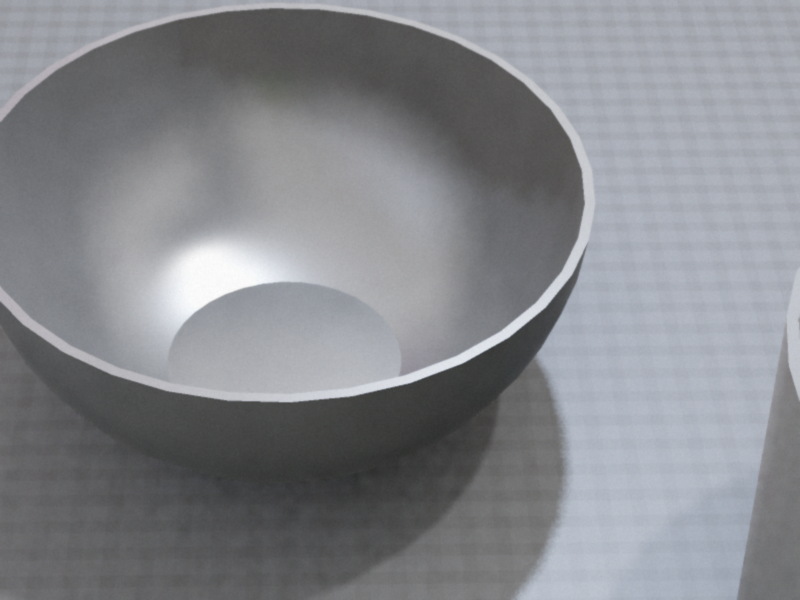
Please estimate how far point <394, 0> lies from the bowl at <285, 235>.
(A) 35.5 cm (B) 16.5 cm
Answer: (B)
Which of point <593, 220> and point <114, 458> is at the greater distance from the camera?
(A) point <114, 458> (B) point <593, 220>
Answer: (B)
Can you tell me which is farther away, point <188, 183> or point <394, 0>?
(A) point <394, 0> (B) point <188, 183>
Answer: (A)
